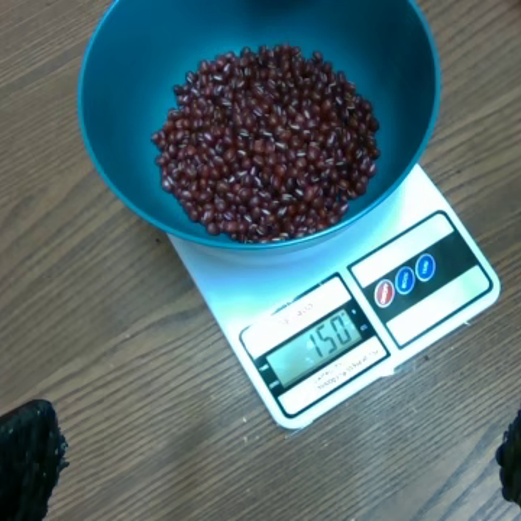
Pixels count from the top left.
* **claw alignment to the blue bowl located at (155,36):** Left: 7 centimetres / up: 7 centimetres.
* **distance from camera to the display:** 27 centimetres.
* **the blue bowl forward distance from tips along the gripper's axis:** 21 centimetres.
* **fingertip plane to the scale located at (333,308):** 16 centimetres.
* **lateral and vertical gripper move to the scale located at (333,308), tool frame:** Right: 2 centimetres / down: 7 centimetres.
